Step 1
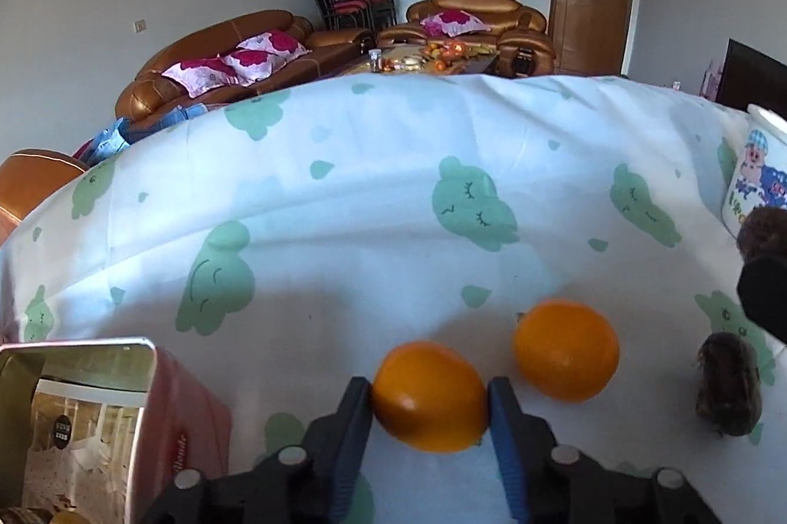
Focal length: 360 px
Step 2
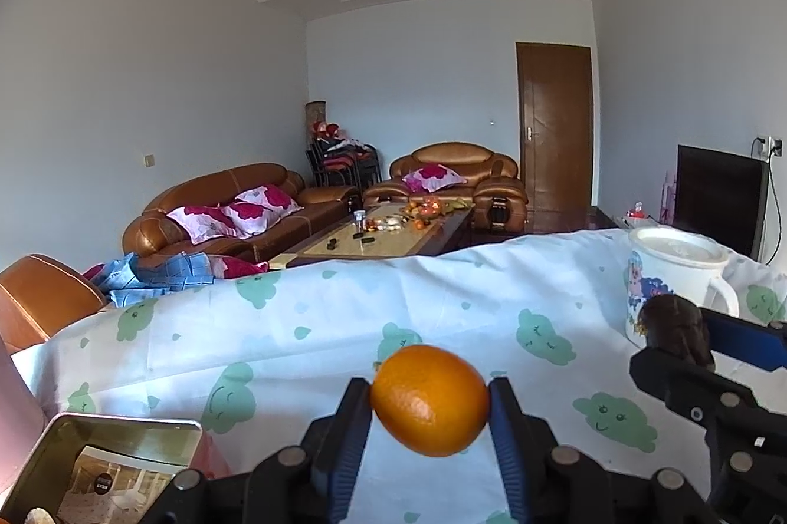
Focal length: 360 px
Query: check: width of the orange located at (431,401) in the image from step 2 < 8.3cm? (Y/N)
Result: Y
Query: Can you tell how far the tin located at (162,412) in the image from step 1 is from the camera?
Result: The depth is 8.1cm.
